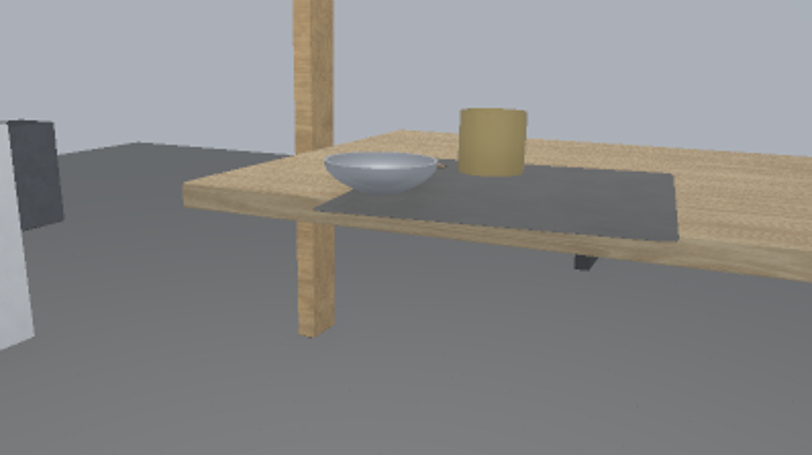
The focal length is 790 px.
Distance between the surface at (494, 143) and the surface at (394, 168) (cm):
20.6cm
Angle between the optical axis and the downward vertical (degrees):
77°
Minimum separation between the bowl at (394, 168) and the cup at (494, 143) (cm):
10.0cm
